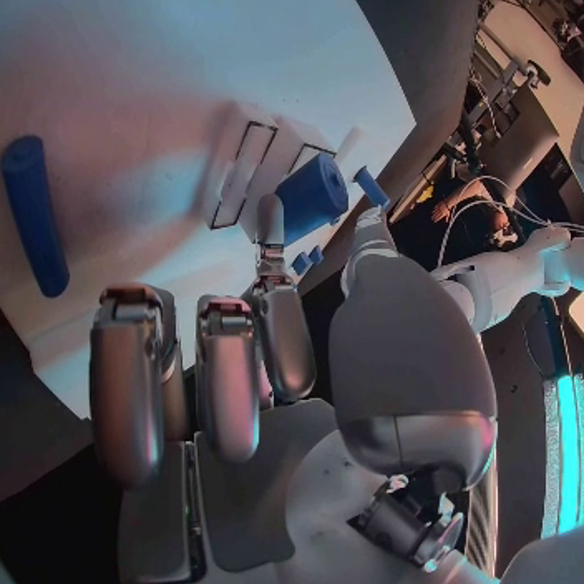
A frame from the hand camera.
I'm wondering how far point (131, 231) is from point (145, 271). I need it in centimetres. 3.1
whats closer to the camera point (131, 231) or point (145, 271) point (131, 231)
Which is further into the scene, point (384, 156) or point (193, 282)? point (384, 156)
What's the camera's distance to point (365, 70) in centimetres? 11.4
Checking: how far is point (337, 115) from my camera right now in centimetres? 13.5
